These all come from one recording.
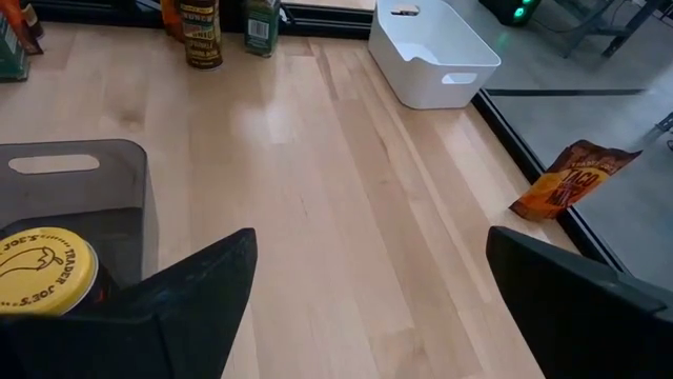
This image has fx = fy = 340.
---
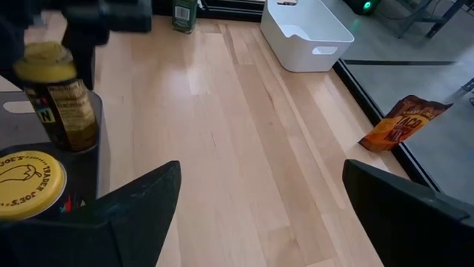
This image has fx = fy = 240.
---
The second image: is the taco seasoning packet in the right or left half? right
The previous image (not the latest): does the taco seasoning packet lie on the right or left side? right
